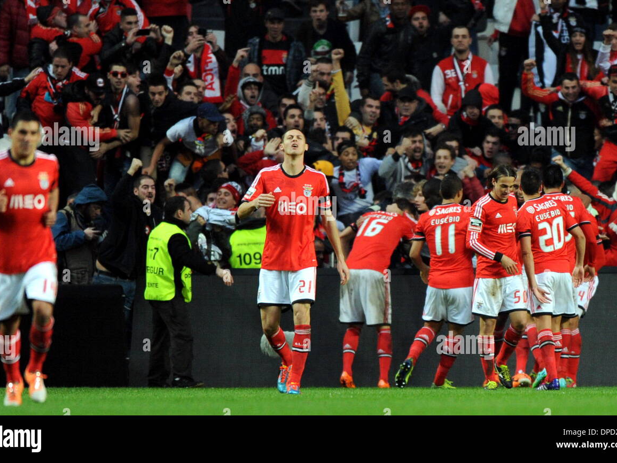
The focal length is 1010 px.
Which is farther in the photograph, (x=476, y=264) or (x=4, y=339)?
(x=476, y=264)

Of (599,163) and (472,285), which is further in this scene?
(599,163)

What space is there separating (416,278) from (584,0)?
7.11 meters

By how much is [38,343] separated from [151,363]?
13.0 feet

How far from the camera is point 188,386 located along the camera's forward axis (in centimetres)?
1233

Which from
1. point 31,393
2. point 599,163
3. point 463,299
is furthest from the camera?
point 599,163

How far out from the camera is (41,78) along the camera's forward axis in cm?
1468

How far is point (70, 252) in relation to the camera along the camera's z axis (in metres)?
13.3

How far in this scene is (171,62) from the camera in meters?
15.3

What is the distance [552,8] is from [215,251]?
736 cm

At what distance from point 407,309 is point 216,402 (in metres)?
4.87

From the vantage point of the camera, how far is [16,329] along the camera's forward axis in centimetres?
890

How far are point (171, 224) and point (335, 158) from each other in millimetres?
3469

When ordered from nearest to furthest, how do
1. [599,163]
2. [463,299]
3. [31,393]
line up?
1. [31,393]
2. [463,299]
3. [599,163]

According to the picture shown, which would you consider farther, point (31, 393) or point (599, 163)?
point (599, 163)

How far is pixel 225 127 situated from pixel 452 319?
463 centimetres

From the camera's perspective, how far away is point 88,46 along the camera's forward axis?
50.8ft

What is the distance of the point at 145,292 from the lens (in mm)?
12412

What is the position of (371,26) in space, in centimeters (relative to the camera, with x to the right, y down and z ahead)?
(106, -345, 1708)

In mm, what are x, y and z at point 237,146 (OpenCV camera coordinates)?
(-1070, -1275, 15273)

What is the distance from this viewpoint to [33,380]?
8592 millimetres

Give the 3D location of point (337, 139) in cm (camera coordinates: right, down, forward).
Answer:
(44, -139, 1534)

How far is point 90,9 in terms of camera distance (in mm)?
16497
